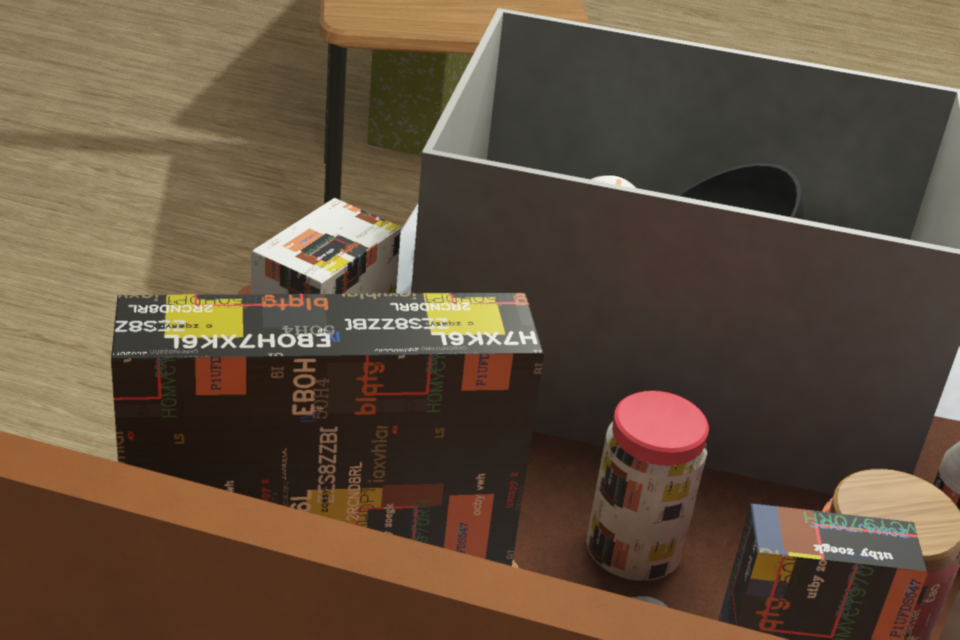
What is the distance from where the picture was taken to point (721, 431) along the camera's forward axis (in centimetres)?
104.1

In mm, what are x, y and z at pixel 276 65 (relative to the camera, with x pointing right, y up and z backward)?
(-446, 558, -3113)

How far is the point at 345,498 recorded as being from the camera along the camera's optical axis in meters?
0.71

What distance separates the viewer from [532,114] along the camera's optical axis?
121.4 cm

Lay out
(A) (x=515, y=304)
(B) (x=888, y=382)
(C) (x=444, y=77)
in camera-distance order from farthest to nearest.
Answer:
(C) (x=444, y=77), (B) (x=888, y=382), (A) (x=515, y=304)

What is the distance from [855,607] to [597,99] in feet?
1.81

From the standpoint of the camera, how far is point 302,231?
3.267 ft

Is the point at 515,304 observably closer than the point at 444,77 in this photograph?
Yes

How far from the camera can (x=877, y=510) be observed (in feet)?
2.76

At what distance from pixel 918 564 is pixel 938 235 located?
395 millimetres

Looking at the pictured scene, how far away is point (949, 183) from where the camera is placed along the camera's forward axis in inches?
42.54

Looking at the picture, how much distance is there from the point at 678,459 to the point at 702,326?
133mm

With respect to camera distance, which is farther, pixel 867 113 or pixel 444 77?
pixel 444 77

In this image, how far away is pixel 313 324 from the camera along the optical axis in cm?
67.9

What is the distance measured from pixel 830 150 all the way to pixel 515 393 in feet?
1.91

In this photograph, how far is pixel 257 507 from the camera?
0.46m

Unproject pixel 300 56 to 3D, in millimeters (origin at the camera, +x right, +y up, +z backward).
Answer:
(-400, 587, -3161)

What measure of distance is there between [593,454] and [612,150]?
29.2 cm

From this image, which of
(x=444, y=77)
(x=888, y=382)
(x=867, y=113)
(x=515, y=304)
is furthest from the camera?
(x=444, y=77)

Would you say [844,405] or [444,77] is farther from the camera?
[444,77]

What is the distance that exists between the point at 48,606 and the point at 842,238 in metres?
0.61

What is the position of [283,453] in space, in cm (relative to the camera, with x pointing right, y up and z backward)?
(-9.6, -6.5, -69.1)

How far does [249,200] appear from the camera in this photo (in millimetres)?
2647
